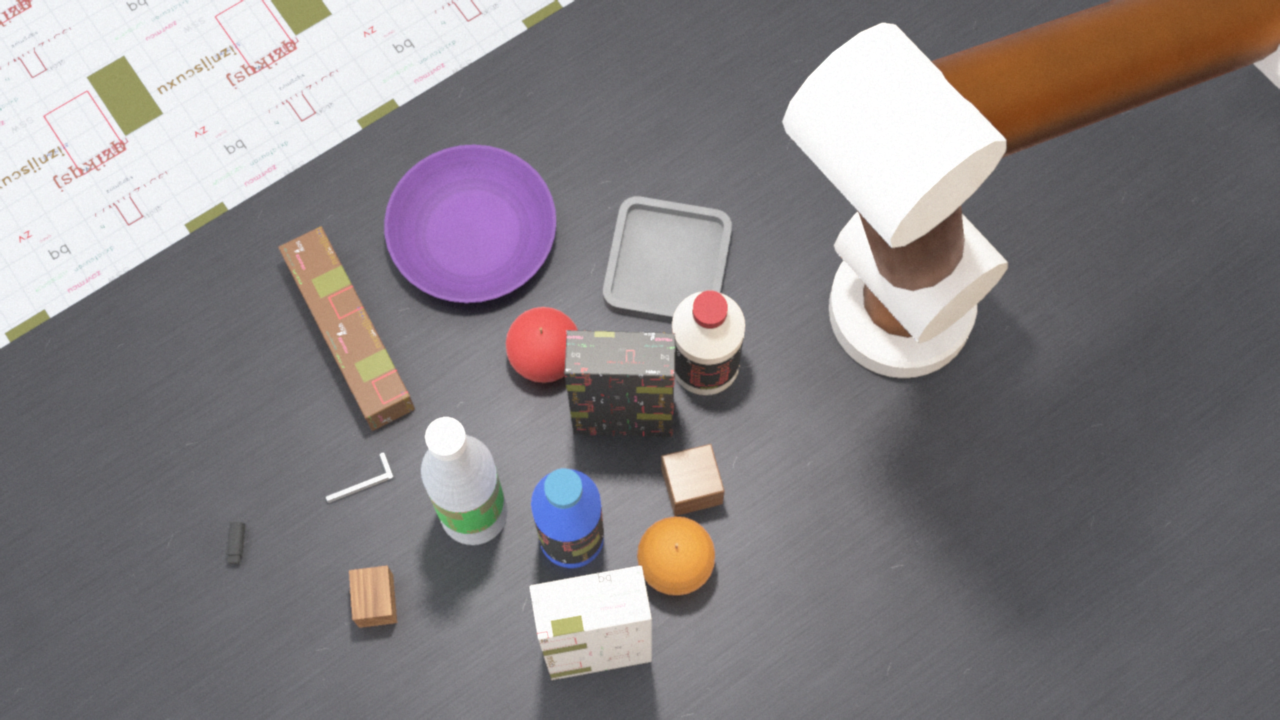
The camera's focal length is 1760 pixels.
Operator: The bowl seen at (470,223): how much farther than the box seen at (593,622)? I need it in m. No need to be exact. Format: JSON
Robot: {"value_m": 0.3}
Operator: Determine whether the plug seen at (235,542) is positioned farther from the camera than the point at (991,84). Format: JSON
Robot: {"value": true}
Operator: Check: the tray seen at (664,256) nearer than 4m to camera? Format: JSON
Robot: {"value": true}
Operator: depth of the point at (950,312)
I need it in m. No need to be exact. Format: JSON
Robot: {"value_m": 1.5}
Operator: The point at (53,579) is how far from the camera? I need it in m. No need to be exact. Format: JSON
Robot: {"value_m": 1.5}
